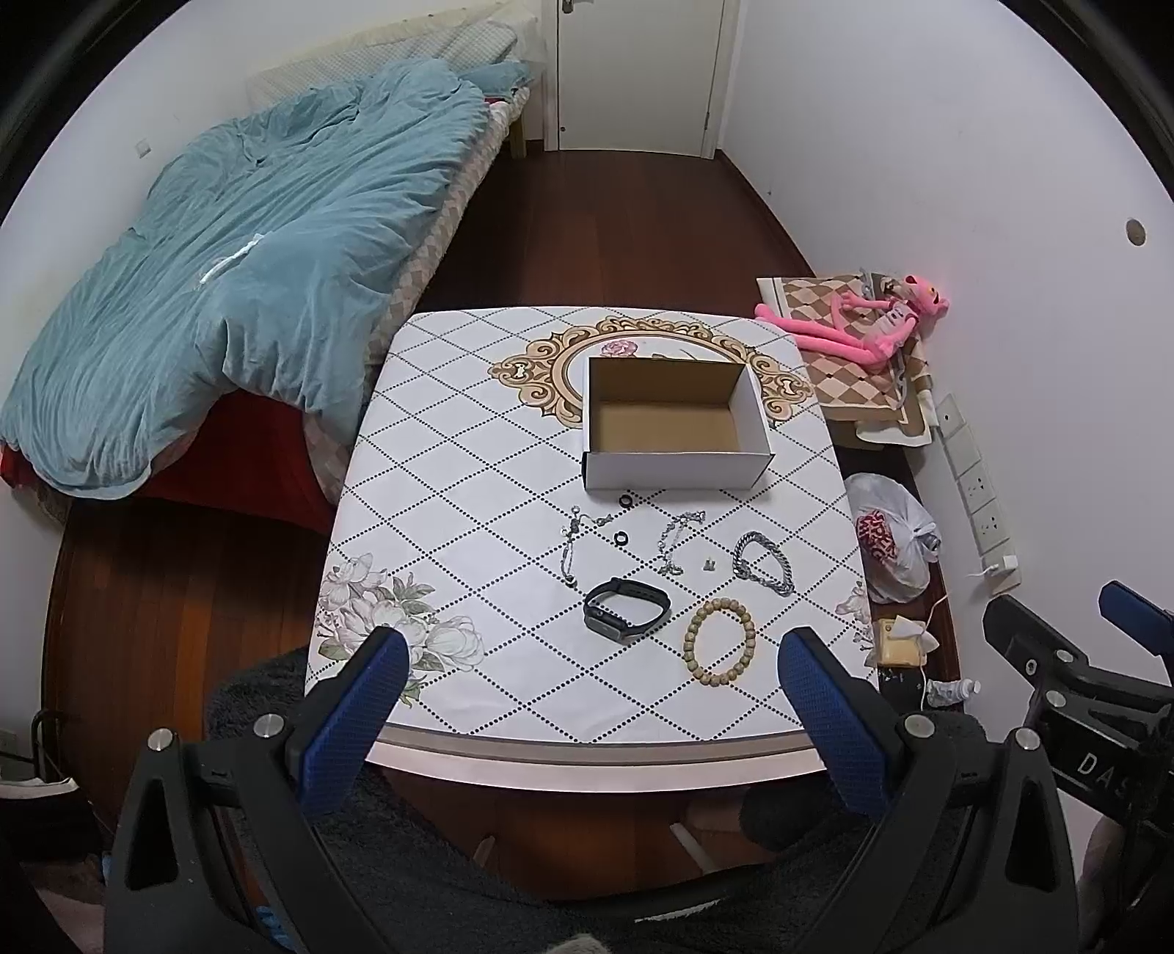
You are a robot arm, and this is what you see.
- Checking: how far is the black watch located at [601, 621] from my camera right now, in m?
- 0.389 m
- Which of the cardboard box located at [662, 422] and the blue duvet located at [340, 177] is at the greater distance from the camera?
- the blue duvet
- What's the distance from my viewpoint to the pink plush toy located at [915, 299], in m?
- 0.731 m
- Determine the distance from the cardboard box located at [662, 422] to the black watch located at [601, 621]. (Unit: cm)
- 23.2 cm
